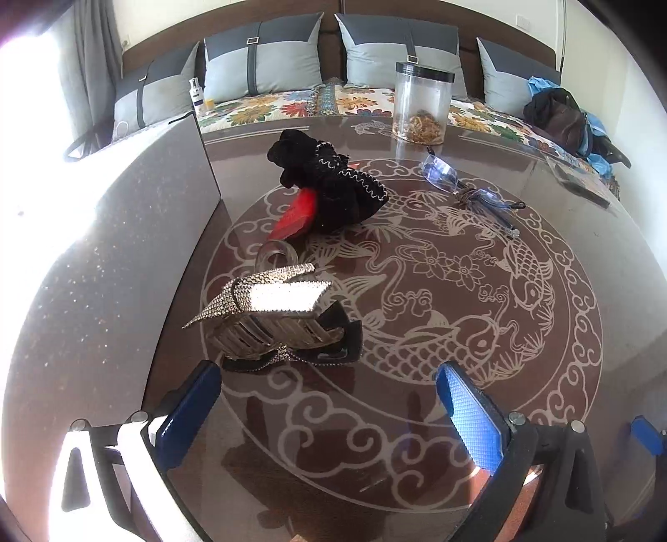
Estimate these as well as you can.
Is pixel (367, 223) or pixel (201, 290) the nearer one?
pixel (201, 290)
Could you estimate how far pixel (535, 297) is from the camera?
15.5 cm
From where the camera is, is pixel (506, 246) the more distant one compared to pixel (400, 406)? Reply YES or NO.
YES
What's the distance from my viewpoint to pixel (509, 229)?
18.8 cm
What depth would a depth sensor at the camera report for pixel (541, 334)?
13.7 cm
